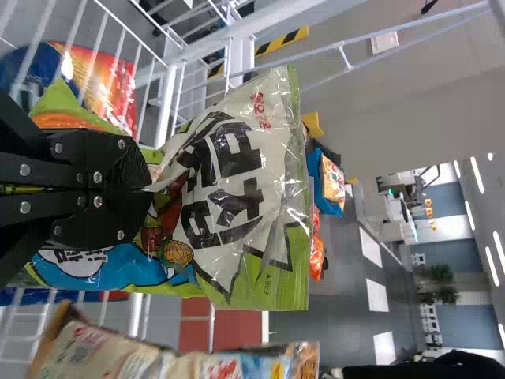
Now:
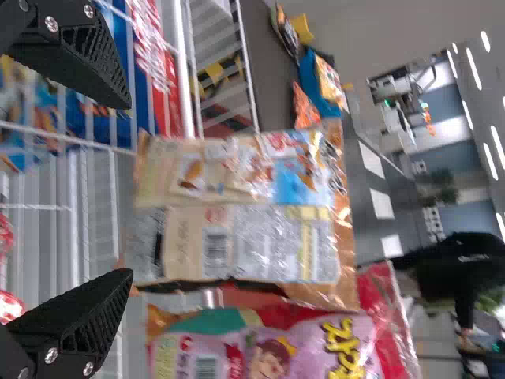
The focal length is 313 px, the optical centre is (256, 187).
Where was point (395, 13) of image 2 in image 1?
[405, 125]
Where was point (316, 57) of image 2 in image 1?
[323, 156]
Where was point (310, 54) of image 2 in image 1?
[317, 152]
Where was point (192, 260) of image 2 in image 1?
out of view
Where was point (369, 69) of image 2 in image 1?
[375, 169]
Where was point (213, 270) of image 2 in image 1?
out of view
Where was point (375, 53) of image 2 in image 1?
[382, 155]
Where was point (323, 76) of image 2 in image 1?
[328, 177]
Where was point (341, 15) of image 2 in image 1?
[352, 118]
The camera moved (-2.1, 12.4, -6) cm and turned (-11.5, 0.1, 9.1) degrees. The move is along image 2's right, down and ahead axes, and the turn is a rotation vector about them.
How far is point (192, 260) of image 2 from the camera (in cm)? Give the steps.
In image 1: out of view, so can't triangulate
Depth ~ 24.3 cm
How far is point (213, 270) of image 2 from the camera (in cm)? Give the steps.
In image 1: out of view, so can't triangulate
Depth ~ 24.1 cm
